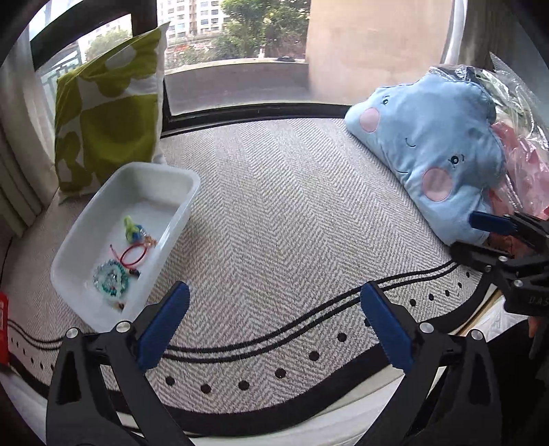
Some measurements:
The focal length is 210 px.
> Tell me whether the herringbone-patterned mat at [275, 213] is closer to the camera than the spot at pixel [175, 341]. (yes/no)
No.
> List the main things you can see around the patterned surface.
Green-and-white pillow, white tub, small colourful items, blue pillow, clear plastic wrapping
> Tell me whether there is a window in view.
Yes, there is.
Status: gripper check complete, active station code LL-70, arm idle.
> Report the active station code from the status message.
The active station code is LL-70.
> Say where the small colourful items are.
The small colourful items are in the white tub, next to the green-and-white pillow.
